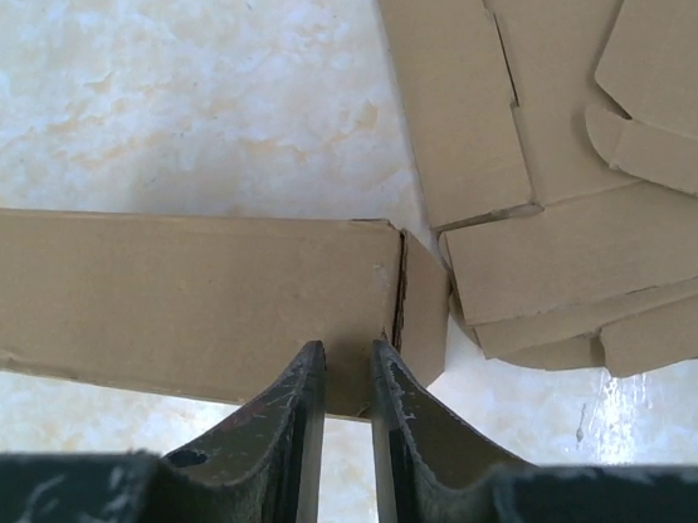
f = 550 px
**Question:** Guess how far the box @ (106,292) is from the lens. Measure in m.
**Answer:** Its depth is about 0.190 m.

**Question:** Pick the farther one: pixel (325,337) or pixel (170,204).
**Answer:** My answer is pixel (170,204).

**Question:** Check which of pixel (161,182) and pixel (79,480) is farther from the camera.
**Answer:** Pixel (161,182) is the farther one.

